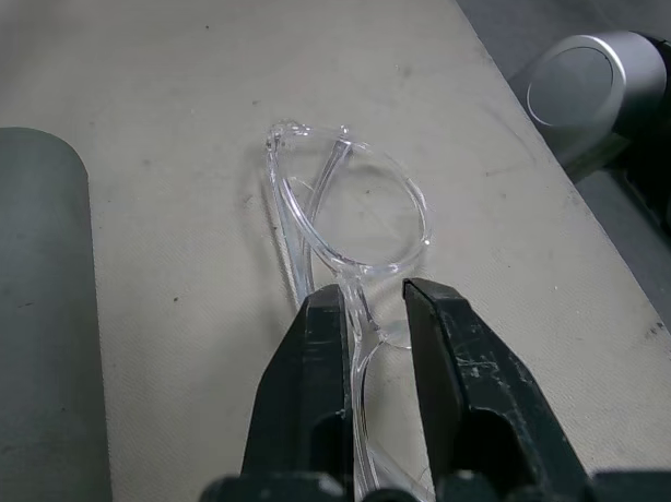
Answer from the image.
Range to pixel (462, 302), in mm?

roughly 83 millimeters

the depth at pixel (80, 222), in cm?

roughly 12.1 centimeters

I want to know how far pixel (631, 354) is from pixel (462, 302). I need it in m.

roughly 0.064 meters

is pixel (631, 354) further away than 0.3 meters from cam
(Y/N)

N

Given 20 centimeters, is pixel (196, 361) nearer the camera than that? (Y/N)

Y

